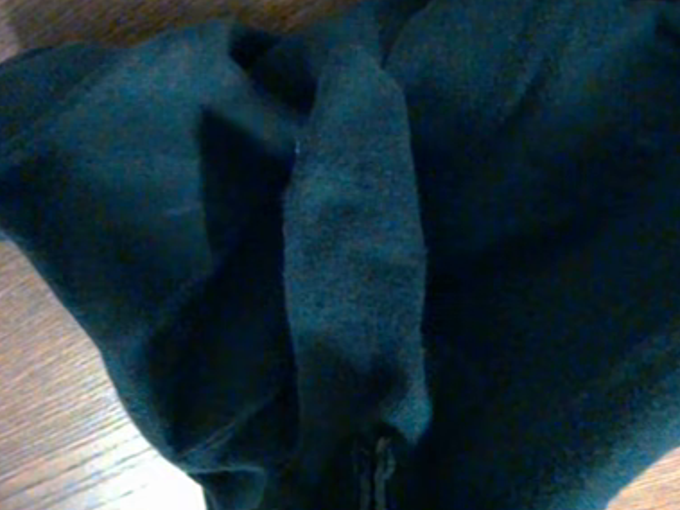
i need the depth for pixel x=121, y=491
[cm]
22.5 centimetres

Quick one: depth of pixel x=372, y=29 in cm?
12.0 centimetres

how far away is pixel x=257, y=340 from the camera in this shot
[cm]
12.5 centimetres

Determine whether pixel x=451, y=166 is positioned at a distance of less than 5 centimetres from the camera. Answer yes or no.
no

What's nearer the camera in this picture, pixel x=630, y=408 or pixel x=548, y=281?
pixel x=630, y=408

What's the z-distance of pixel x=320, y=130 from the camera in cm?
10.1 centimetres

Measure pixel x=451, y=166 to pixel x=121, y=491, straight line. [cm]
18.2 centimetres

